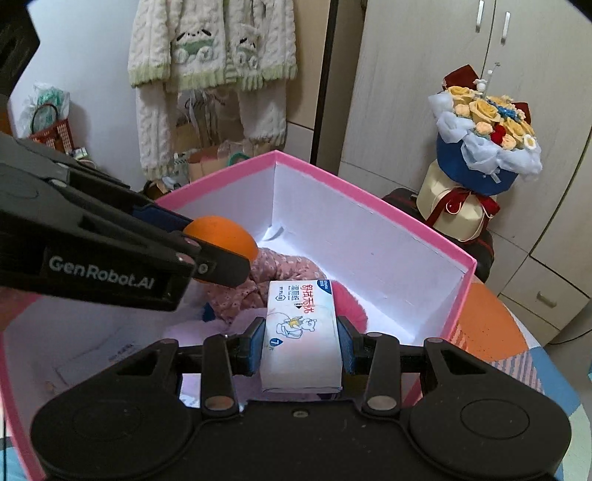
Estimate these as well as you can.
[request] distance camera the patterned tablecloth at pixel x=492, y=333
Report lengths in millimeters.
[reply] 268 mm
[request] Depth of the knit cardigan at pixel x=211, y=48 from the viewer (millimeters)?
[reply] 584 mm
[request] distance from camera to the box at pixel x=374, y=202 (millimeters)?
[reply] 207 mm
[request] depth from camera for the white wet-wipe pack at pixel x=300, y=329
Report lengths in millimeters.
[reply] 132 mm
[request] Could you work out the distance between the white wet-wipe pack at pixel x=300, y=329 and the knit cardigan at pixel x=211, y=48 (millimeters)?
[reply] 824 mm
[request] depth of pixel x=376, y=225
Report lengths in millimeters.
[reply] 215 mm
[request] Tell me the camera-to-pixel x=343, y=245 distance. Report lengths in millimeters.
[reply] 251 mm
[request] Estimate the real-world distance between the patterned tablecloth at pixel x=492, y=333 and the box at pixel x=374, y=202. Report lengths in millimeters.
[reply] 231 mm
